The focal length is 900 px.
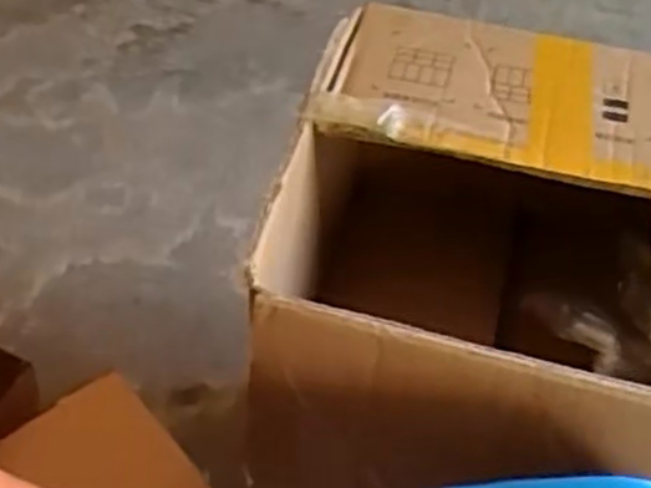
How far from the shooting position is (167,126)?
3.929 ft

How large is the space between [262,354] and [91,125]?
0.74 metres

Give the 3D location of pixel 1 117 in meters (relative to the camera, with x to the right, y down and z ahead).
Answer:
(-0.424, -0.169, 1.210)

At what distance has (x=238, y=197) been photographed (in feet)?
3.62

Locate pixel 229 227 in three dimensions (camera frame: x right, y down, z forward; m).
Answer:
(-0.111, -0.021, 1.075)

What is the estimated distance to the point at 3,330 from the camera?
3.213 ft

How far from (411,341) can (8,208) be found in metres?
0.76

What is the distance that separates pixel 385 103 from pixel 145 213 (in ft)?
1.84

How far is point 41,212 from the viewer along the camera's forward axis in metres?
1.10

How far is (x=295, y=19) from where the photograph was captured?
1411mm

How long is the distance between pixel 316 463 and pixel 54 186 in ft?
2.21

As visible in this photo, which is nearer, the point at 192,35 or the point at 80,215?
the point at 80,215

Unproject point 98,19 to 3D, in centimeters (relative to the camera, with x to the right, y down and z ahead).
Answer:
(-33.3, -33.5, 134.3)

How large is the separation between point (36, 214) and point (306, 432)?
0.66m

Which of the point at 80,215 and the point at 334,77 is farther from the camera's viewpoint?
the point at 80,215

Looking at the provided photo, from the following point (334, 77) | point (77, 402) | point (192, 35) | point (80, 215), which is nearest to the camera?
point (334, 77)

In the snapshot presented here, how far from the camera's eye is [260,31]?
1.40 m

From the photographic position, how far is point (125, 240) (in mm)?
1058

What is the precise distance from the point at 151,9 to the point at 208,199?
1.243ft

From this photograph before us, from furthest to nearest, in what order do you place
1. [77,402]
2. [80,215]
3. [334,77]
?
[80,215], [77,402], [334,77]

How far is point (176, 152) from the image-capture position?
3.806 ft

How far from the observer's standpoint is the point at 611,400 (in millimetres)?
468
